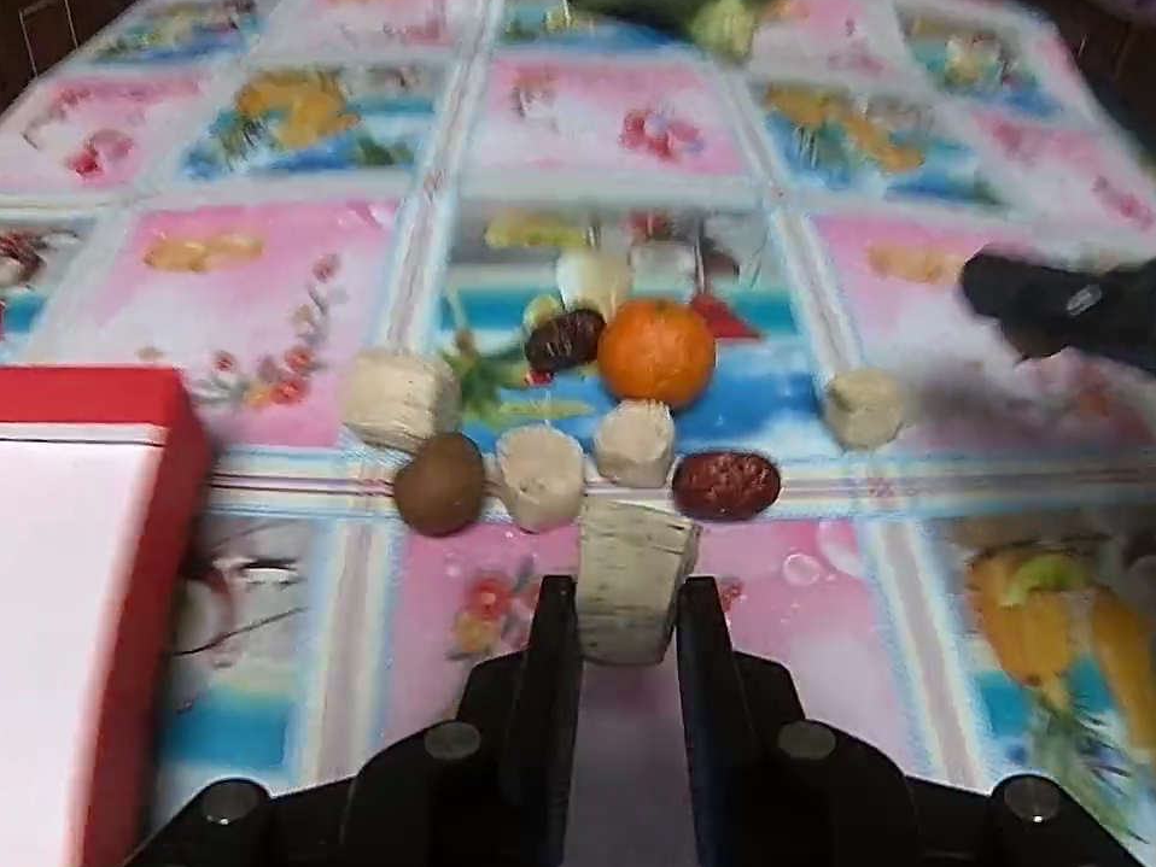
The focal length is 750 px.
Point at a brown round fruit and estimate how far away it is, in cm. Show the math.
Position in the image: (437, 481)
Opposite edges: (405, 524), (479, 450)
Span in pixels = √((479 − 405)² + (524 − 450)²) = 105 px
Real span ≈ 2.6 cm
Depth = focal length × real span ÷ span in pixels = 750 × 2.6 ÷ 105 = 18.6 cm
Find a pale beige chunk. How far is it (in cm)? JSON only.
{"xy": [634, 586], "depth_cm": 12.4}
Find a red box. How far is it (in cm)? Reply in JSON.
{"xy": [146, 555], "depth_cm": 13.9}
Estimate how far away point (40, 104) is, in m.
0.322
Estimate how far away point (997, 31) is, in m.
0.506
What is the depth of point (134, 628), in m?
0.130
